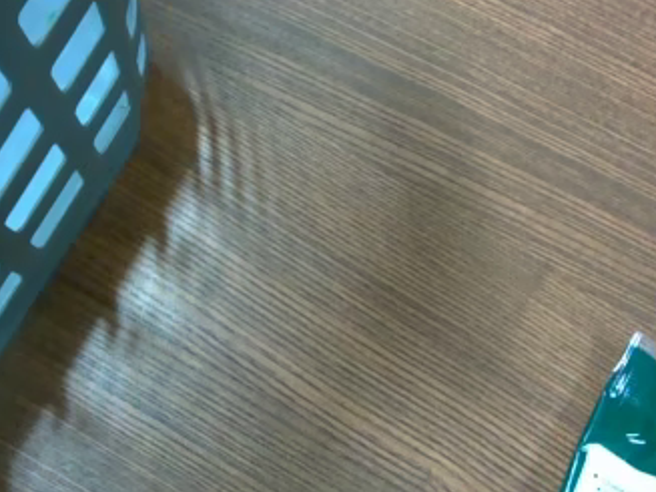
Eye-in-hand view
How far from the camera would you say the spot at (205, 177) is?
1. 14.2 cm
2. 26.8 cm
2
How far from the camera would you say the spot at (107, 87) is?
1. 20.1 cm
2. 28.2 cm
1
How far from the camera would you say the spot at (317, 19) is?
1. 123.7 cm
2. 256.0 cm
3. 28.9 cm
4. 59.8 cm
3
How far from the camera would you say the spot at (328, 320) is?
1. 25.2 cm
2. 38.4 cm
1
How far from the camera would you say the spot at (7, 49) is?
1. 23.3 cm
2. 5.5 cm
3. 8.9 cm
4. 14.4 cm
4
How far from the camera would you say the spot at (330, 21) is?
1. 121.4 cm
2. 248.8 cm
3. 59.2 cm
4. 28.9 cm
4
